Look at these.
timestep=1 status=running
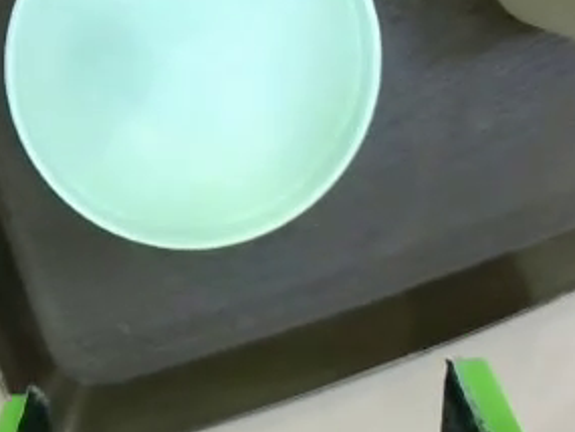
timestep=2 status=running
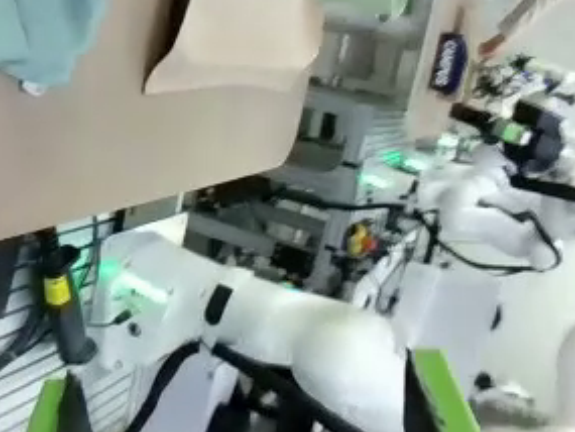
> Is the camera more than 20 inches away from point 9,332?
yes
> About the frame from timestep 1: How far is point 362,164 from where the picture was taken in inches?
about 12.3 inches
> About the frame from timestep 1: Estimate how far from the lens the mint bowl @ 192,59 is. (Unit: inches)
about 9.7 inches
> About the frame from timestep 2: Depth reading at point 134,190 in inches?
about 28.7 inches
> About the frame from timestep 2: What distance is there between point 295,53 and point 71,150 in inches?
about 17.6 inches
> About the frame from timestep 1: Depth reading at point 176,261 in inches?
about 11.6 inches
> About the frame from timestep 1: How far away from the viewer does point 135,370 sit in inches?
about 12.0 inches
